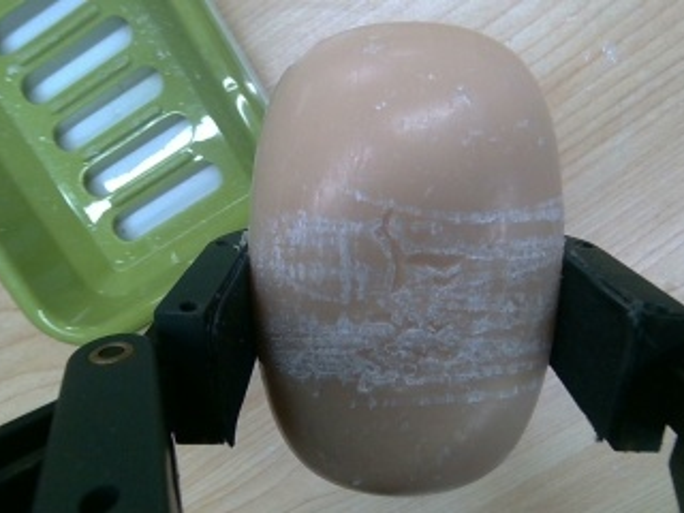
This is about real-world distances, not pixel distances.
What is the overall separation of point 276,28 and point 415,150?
0.11 meters

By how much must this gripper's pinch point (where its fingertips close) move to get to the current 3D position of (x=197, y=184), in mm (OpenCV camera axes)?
(-61, -26, 48)

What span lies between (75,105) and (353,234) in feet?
0.45

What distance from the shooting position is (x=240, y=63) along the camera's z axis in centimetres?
13.1

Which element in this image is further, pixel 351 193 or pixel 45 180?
pixel 45 180

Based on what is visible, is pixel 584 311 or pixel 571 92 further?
pixel 571 92

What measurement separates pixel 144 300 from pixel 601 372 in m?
0.13

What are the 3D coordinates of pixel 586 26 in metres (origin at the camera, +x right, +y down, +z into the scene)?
(0.080, -0.075, 0.149)

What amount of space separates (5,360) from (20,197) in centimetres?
7.2

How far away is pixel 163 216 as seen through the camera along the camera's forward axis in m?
0.16

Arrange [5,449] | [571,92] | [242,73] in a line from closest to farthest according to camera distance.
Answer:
[5,449] → [242,73] → [571,92]

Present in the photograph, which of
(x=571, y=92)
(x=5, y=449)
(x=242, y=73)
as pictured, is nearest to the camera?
(x=5, y=449)

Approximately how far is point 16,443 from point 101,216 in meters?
0.11

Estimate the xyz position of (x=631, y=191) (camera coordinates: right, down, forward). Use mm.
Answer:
(101, -23, 159)

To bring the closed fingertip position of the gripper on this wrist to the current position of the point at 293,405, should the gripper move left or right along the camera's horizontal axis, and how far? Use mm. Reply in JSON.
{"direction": "left", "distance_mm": 20}

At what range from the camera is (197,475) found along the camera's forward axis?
189mm

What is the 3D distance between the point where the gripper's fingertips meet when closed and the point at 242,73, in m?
0.07

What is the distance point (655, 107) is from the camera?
15.3cm

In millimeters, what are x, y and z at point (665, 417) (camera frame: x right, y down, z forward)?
(48, 24, 68)

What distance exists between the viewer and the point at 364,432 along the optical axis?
2.94 inches

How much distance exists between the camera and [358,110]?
64 mm

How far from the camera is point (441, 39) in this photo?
0.07 metres

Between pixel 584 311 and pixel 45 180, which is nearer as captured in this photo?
pixel 584 311

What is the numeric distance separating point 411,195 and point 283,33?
116 millimetres

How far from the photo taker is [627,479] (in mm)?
179

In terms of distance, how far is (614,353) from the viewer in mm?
68

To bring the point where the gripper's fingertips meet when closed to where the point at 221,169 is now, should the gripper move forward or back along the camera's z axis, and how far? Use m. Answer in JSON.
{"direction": "forward", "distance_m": 0.046}
